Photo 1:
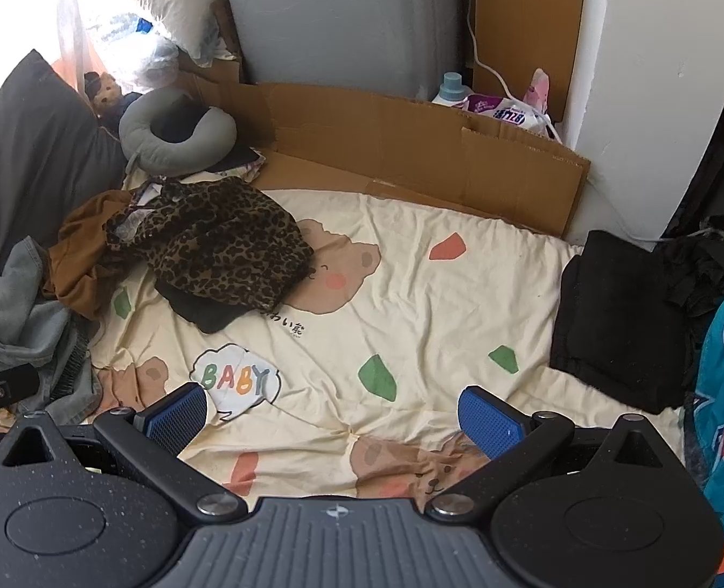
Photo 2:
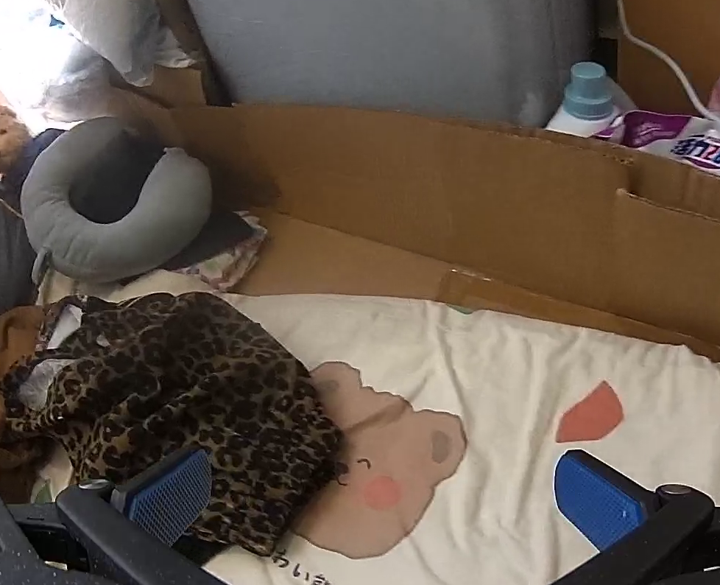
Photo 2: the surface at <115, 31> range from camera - 25.2 in
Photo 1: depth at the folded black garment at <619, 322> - 23.5 in
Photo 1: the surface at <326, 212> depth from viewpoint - 33.4 in
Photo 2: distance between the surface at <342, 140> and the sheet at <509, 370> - 13.6 in
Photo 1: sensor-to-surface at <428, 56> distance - 28.8 in
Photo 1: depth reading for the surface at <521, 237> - 29.4 in
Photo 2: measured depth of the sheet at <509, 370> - 22.8 in
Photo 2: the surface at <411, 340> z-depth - 25.2 in
